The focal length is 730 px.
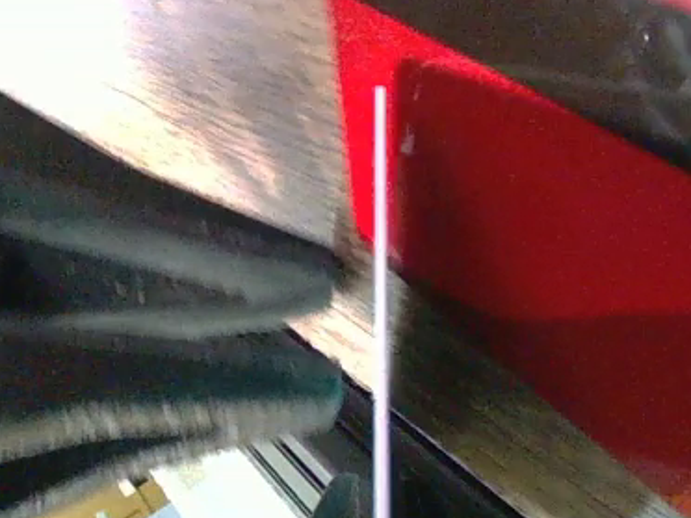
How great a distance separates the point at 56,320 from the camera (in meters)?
0.118

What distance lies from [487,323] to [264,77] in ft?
0.150

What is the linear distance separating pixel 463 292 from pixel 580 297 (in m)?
0.019

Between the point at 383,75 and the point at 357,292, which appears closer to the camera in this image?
the point at 383,75

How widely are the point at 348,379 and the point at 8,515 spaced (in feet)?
0.198

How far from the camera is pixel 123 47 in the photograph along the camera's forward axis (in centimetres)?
14.9

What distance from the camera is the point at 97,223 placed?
9.1cm

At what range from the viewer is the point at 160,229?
9.3cm

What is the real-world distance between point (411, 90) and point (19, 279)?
0.267ft

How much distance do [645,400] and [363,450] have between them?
0.322ft

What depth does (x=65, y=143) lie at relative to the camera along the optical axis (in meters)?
0.093

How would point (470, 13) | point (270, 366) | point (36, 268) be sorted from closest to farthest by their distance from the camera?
point (470, 13) → point (270, 366) → point (36, 268)

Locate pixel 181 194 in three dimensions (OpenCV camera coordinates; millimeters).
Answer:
(-22, -9, 97)

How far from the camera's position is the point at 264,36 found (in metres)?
0.094

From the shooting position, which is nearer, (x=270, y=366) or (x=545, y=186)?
(x=545, y=186)

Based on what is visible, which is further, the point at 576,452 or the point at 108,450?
the point at 108,450

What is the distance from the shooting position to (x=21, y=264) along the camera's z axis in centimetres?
12.4

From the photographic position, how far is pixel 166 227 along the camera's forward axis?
0.094 metres

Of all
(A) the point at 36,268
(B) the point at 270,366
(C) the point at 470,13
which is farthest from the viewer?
(A) the point at 36,268

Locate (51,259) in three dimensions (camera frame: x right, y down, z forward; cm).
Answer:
(-4.9, 0.0, 12.3)

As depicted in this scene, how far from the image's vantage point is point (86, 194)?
90 millimetres

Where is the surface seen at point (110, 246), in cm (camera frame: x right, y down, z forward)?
(-3.1, -0.2, 9.6)
